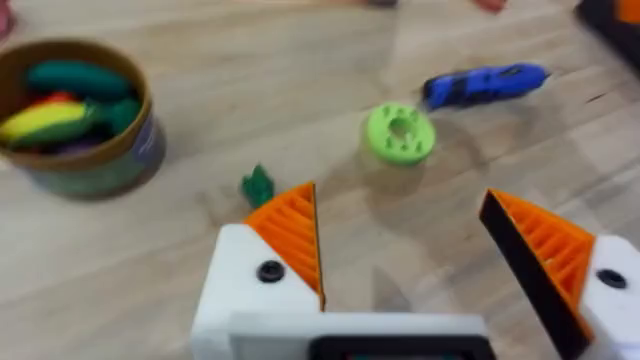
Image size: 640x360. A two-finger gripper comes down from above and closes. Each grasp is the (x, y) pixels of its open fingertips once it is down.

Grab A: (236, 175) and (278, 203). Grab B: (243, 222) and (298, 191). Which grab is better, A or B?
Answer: A

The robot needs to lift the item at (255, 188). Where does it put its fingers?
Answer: [[232, 187], [283, 191]]

